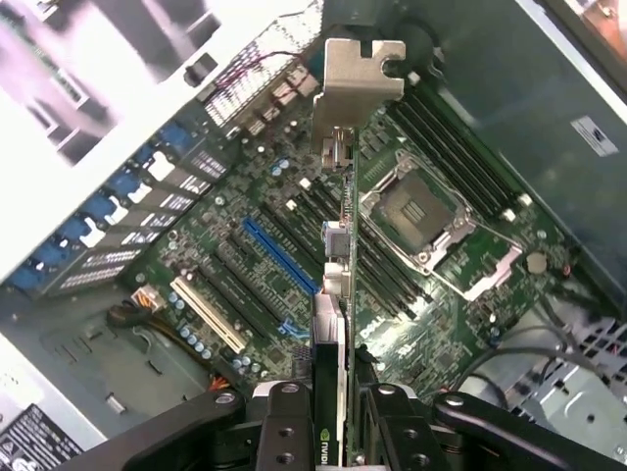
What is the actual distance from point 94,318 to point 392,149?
281 mm

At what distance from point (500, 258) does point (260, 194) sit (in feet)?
0.754

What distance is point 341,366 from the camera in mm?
129

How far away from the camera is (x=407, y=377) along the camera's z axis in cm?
35.6

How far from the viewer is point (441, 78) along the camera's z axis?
0.337m

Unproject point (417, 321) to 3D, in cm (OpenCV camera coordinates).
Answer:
(9.7, 7.5, 35.6)

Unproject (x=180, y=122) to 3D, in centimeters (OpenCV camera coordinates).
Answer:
(-8.0, -7.2, 23.4)

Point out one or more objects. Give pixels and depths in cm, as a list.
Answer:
- processor socket (420, 212): 35.3 cm
- gpu (360, 70): 11.2 cm

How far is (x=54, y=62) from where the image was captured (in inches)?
13.96

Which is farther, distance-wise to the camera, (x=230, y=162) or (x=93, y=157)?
(x=230, y=162)

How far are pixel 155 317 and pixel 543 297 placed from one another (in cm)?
35.9

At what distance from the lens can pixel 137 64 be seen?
0.359 m

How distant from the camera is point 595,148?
0.833 ft

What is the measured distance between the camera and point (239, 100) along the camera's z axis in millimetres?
295

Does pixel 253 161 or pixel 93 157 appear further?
pixel 253 161

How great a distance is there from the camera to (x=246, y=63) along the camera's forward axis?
243 millimetres

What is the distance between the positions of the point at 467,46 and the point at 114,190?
0.863 ft

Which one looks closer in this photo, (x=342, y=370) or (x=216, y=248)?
(x=342, y=370)
